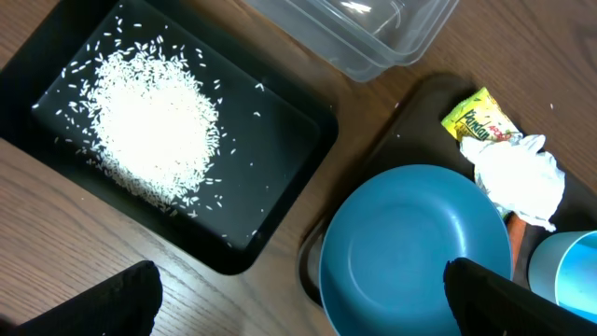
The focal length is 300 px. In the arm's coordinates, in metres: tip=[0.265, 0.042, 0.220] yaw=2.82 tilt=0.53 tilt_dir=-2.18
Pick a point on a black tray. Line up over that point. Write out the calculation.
Black tray: pixel (283, 140)
Where the gripper would land: (262, 210)
Error right in the image ≈ 0.021 m
Error up in the image ≈ 0.074 m
Image right, in the arm's axes = (cos(yaw), sin(yaw)) = (cos(2.82), sin(2.82)) = (-0.949, 0.316)
Image up, in the arm's axes = (-sin(yaw), cos(yaw)) = (-0.316, -0.949)
Move = error right × image right + error up × image up = 0.021 × (-0.949, 0.316) + 0.074 × (-0.316, -0.949) = (-0.043, -0.064) m
New position = tip + move = (0.265, 0.042) + (-0.043, -0.064) = (0.222, -0.022) m
Distance to move = √((-0.043)² + (-0.064)²) = 0.077 m
Already lined up (within 0.02 m)? 0.077 ≥ 0.02, so no
